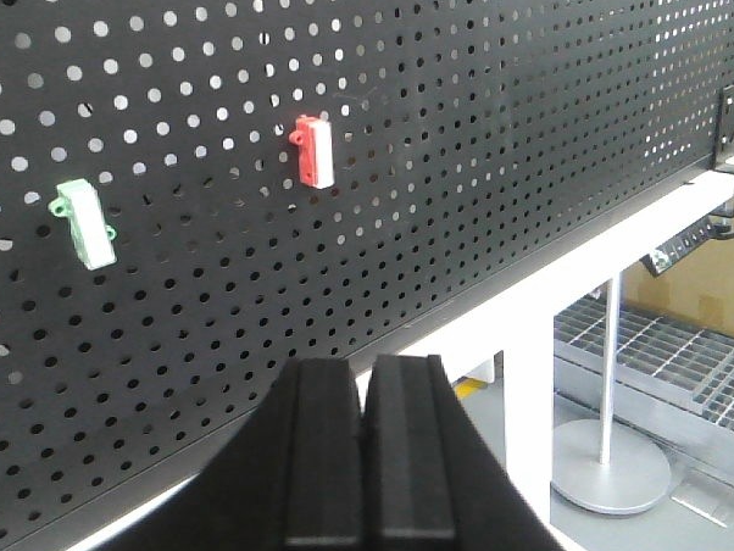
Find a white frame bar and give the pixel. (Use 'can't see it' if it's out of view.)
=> (595, 252)
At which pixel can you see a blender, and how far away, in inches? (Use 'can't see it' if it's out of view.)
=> can't see it
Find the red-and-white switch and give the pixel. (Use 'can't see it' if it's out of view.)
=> (316, 149)
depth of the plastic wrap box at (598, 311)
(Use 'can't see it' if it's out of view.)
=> can't see it
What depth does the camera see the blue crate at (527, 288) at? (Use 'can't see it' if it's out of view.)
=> can't see it
